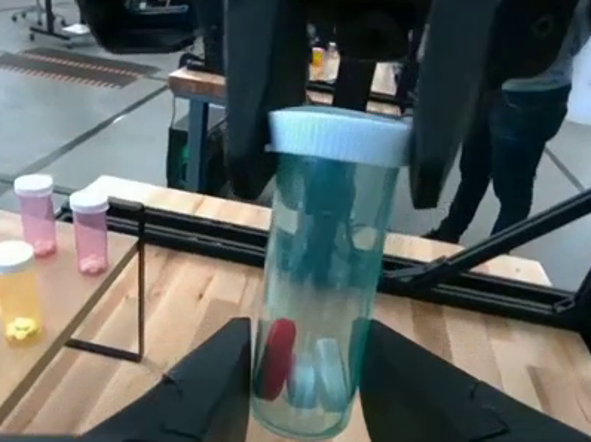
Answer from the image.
the green bottle at pixel 320,278 width (real) (centimetres) = 2
the shelf we count pink bottles at pixel 27,211 observed depth (centimetres) = 36
the green bottle at pixel 320,278 length estimate (centimetres) = 7
